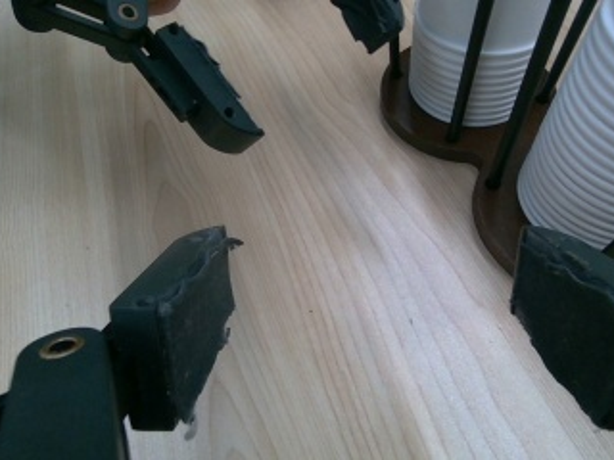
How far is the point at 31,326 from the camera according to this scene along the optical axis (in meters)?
0.224

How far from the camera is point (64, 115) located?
0.310 m

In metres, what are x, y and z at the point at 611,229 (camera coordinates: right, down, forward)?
(0.127, 0.000, 0.163)

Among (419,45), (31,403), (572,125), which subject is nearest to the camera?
(31,403)

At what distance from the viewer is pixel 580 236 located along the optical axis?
0.578 ft

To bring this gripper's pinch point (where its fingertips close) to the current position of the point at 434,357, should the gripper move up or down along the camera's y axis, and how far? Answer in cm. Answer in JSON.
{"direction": "down", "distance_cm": 5.1}

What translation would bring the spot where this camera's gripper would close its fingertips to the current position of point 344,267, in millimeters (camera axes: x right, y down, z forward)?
(2, 13, 104)

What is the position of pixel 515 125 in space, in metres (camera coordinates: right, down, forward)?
(0.092, -0.046, 0.178)

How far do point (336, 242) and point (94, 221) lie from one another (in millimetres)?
144

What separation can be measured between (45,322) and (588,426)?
0.848 feet

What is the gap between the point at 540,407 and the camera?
0.549ft

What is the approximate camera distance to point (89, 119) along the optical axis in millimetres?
304

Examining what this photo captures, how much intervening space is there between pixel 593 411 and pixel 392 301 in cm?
13.3

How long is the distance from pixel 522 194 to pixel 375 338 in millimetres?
103

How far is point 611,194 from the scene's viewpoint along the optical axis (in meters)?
0.151

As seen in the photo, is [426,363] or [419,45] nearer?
[426,363]

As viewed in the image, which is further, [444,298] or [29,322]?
[29,322]

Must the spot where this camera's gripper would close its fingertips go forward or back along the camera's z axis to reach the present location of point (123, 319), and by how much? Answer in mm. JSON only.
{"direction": "back", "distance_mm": 45}

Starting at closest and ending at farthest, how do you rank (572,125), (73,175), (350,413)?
(572,125)
(350,413)
(73,175)

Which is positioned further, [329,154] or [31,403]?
[329,154]

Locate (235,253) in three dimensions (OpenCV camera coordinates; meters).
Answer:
(-0.038, 0.013, 0.229)

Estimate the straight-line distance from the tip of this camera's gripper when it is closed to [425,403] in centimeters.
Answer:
9.9

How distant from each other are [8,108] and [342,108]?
24.8 cm

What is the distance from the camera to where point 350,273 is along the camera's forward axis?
0.698ft

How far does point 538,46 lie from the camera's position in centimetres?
14.8

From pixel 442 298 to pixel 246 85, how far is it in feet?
0.663

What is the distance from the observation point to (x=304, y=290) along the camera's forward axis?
0.211 metres
